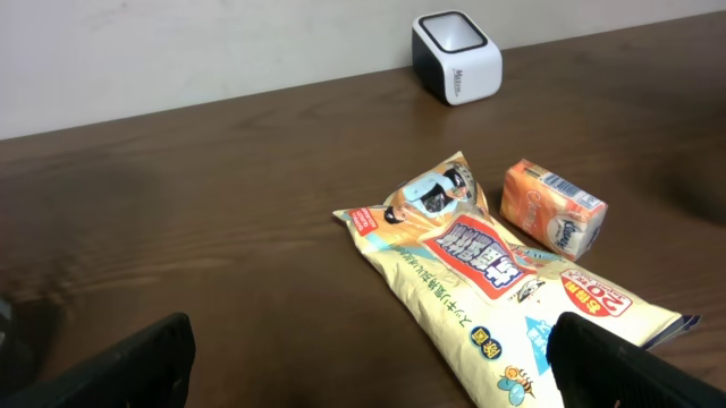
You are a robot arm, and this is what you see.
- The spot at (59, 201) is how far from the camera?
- 40.0cm
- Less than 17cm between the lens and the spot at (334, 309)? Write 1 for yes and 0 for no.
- 0
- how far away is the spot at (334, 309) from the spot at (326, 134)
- 25.6cm
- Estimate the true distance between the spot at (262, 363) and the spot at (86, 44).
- 50.0cm
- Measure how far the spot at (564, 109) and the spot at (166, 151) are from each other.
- 51.0cm
